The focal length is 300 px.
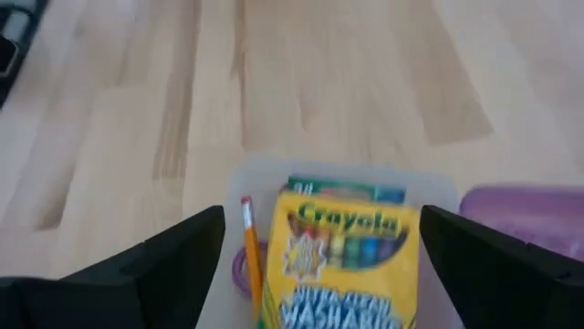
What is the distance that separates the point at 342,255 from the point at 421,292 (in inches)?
2.74

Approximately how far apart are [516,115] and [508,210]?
0.081 metres

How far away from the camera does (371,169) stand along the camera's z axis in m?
0.216

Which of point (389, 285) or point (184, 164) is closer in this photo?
point (389, 285)

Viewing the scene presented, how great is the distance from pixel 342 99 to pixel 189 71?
145 mm

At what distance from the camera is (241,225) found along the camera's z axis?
0.679 feet

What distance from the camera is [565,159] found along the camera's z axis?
20.6cm

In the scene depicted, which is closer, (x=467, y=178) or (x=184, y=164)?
(x=467, y=178)

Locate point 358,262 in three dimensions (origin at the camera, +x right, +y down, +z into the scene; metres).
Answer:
(0.031, 0.047, 0.142)

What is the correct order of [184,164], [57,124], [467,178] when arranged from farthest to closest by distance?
[57,124], [184,164], [467,178]

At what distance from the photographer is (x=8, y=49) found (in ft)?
0.947

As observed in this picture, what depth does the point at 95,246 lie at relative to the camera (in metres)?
0.210

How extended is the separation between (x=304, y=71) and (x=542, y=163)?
0.194m

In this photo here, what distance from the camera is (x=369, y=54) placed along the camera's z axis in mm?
265

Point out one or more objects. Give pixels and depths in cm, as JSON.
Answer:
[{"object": "yellow crayon box", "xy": [343, 265], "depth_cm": 14.2}, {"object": "orange pencil", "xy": [251, 251], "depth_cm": 17.0}]

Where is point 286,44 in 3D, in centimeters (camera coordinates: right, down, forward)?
(-0.7, -11.6, 28.0)

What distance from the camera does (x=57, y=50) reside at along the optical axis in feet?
1.001

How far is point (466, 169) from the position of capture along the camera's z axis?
0.210 m
